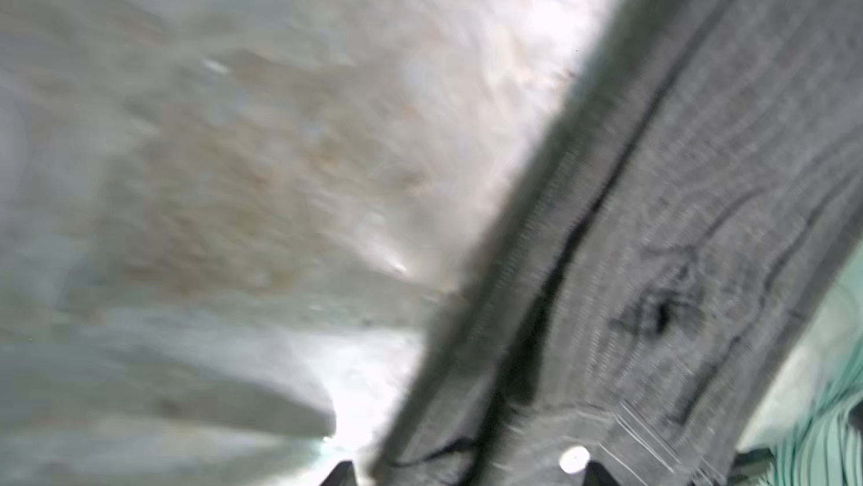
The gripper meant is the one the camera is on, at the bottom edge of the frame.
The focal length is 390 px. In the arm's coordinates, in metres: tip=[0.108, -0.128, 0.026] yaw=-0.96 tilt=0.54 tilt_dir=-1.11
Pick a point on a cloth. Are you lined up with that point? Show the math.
Cloth: at (803, 45)
Where the gripper would land: (430, 419)
Gap right in the image ≈ 0.109 m
Gap up in the image ≈ 0.084 m
Image right, in the arm's axes = (cos(yaw), sin(yaw)) = (cos(-0.96), sin(-0.96)) = (0.574, -0.819)
Image up, in the arm's axes = (-sin(yaw), cos(yaw)) = (0.819, 0.574)
Move = gap right × image right + gap up × image up = 0.109 × (0.574, -0.819) + 0.084 × (0.819, 0.574) = (0.131, -0.041) m
Goal = tip + move = (0.108, -0.128) + (0.131, -0.041) = (0.239, -0.169) m
Length of the move = √(0.131² + (-0.041)²) = 0.137 m
Lined up (within 0.02 m)? 0.137 ≥ 0.02, so no
